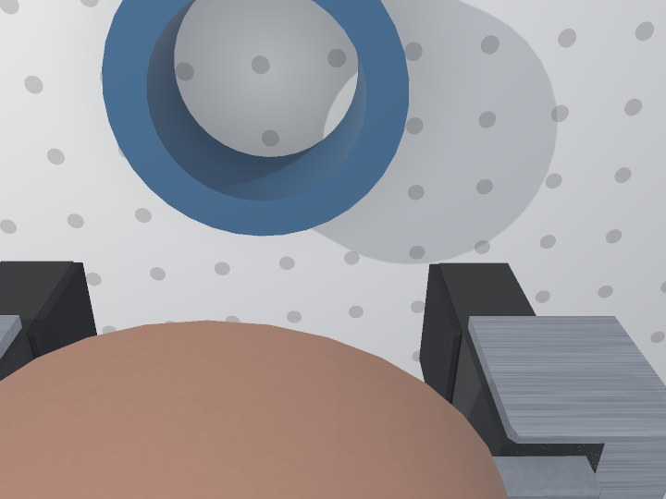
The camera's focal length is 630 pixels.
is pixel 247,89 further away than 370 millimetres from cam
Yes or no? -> No
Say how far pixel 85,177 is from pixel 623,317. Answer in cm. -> 27.3 centimetres
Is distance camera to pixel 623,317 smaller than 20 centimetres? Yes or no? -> No
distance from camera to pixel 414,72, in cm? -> 26.2 centimetres
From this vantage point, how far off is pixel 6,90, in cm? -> 26.1 centimetres
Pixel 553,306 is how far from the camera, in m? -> 0.320 metres
